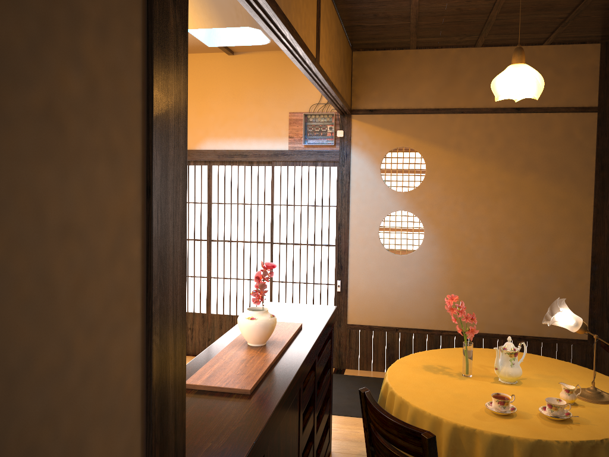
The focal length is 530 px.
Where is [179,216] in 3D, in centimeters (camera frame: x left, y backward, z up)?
(30, -127, -1)

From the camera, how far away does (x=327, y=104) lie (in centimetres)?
503

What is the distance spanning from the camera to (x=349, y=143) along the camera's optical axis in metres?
5.00

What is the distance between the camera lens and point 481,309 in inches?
191

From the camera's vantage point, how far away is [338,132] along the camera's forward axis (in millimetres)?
4982

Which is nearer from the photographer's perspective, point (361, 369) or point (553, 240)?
point (553, 240)

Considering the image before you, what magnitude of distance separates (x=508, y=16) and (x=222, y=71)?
2.66 meters

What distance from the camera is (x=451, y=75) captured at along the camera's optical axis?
4.80 metres

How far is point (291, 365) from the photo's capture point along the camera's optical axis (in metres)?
2.30

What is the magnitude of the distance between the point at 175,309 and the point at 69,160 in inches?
20.0

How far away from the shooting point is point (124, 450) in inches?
42.2

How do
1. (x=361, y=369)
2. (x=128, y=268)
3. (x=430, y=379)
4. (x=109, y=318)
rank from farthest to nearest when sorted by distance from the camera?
(x=361, y=369) > (x=430, y=379) > (x=128, y=268) > (x=109, y=318)

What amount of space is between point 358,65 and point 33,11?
174 inches

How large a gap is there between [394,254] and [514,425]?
8.72ft

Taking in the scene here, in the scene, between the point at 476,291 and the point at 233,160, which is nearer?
the point at 476,291

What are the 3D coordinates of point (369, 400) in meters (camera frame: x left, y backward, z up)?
(-0.24, -1.99, -0.71)

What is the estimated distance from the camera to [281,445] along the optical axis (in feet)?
6.72

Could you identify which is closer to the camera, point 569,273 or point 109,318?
point 109,318

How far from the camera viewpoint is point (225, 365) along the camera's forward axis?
7.29 feet

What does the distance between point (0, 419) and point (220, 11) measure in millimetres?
2952

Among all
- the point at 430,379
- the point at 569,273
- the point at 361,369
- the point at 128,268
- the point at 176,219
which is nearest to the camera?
the point at 128,268

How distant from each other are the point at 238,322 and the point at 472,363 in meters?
1.39

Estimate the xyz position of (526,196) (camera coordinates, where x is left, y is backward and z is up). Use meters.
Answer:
(-1.99, -4.72, 0.15)
